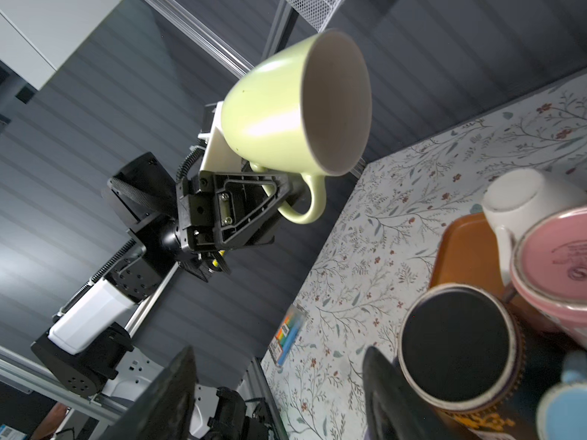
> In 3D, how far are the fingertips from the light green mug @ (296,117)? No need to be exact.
approximately 0.12m
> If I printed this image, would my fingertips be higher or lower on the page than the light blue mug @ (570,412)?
higher
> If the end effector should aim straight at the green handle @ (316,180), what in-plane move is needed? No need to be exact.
0.03m to the right / 0.03m up
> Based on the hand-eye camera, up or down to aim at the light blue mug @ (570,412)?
down
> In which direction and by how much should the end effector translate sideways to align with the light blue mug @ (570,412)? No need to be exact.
0.17m to the right
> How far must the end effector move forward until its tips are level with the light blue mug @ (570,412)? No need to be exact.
approximately 0.02m
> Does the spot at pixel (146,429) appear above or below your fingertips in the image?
below
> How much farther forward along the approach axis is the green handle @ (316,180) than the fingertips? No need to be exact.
approximately 0.11m
